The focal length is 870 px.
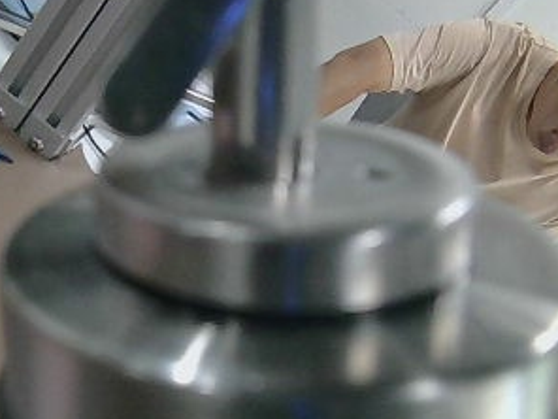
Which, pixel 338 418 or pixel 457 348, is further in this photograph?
pixel 457 348

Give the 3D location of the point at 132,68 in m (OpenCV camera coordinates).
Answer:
(-0.032, -0.031, 0.191)

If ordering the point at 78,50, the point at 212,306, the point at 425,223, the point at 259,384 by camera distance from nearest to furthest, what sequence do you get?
the point at 259,384, the point at 212,306, the point at 425,223, the point at 78,50

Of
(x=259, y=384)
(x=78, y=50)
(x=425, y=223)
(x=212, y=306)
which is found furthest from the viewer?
(x=78, y=50)

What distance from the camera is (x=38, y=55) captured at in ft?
1.808

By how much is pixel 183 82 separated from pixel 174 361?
67 millimetres

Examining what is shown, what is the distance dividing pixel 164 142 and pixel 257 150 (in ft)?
0.137

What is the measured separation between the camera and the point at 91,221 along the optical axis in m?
0.283

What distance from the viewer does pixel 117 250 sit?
244 millimetres

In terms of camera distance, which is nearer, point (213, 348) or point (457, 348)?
point (213, 348)

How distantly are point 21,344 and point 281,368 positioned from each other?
0.076 m

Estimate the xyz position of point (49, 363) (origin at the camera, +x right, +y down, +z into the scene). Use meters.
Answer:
(-0.060, 0.040, 0.223)

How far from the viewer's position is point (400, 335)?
24.9cm

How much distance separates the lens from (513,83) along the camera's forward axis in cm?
166.6

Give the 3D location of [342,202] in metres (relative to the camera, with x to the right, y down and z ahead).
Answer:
(0.018, -0.002, 0.259)

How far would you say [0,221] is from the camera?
1.625 ft

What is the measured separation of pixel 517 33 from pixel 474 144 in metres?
0.213

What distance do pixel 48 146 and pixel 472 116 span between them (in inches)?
47.82

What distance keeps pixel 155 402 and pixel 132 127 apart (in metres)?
0.066

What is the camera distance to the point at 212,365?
0.689 feet

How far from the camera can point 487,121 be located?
1676 millimetres

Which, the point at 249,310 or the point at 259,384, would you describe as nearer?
the point at 259,384

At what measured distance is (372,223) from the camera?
0.818 feet
